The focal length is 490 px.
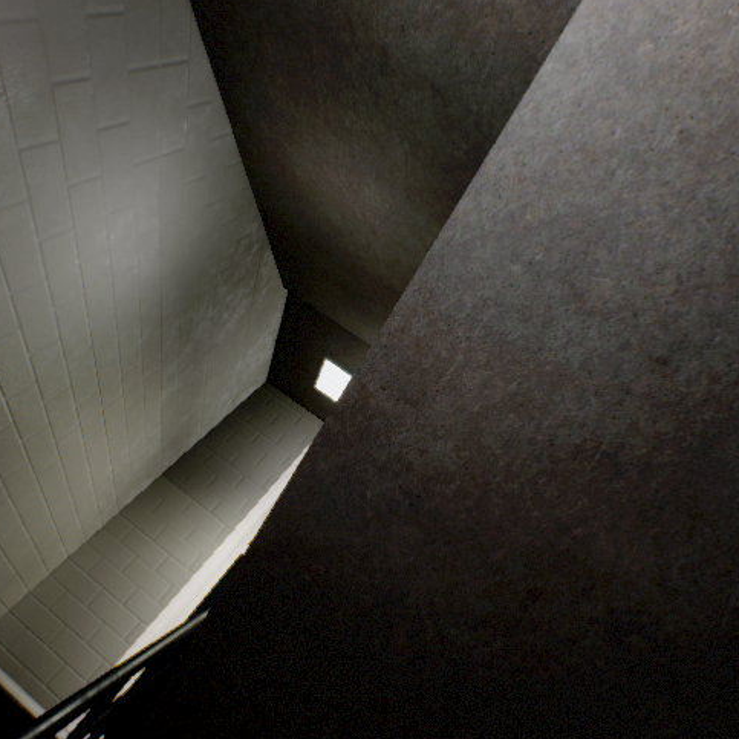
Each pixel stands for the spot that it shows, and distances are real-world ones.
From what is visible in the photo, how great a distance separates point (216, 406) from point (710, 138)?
14.6ft

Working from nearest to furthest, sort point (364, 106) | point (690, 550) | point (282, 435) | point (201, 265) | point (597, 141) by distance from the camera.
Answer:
point (597, 141)
point (690, 550)
point (364, 106)
point (201, 265)
point (282, 435)

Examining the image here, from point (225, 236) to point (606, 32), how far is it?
2.61 metres

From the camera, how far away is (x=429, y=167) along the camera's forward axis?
196 cm

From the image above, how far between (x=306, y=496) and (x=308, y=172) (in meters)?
1.81

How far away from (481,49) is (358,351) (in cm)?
333

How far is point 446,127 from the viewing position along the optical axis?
1.74 metres

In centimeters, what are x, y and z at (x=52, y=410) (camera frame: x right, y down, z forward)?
(-179, 23, 269)

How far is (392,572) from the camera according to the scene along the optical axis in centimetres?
136

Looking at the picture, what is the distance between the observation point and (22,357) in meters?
2.28

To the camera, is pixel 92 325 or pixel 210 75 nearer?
pixel 210 75

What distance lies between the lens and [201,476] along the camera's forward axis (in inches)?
185

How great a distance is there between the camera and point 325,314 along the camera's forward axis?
4464 millimetres

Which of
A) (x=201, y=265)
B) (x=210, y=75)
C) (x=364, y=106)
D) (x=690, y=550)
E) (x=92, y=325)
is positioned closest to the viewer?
(x=690, y=550)

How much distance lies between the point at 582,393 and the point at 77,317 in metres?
2.39

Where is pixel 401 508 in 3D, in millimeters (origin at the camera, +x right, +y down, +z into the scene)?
(85, 377, 1326)

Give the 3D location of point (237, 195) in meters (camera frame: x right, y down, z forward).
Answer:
(-0.83, -1.10, 3.06)

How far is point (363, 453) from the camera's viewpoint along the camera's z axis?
133cm

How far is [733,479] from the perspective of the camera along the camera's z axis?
3.63 feet

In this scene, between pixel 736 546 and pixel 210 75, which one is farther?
pixel 210 75

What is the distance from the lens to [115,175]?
2.15 metres

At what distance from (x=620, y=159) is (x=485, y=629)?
3.90 feet

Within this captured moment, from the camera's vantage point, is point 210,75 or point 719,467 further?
point 210,75
